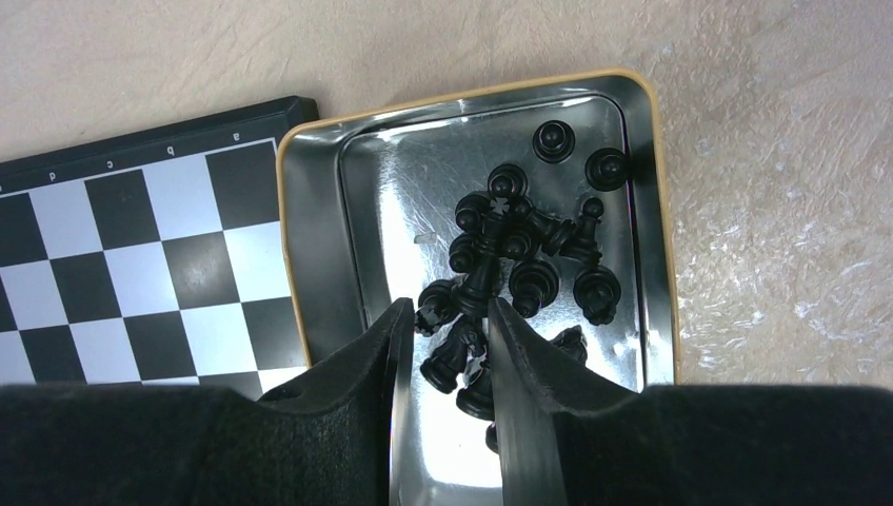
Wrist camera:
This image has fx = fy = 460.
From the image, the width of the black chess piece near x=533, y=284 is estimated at 1.8 cm.
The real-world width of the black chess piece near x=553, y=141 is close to 1.5 cm.
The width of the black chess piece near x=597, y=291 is 1.7 cm.
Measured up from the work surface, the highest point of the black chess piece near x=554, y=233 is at 1.8 cm.
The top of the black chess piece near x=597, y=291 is 3.1 cm above the work surface.
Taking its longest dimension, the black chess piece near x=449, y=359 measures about 2.1 cm.
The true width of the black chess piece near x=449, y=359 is 1.4 cm.
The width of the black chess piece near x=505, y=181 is 1.4 cm.
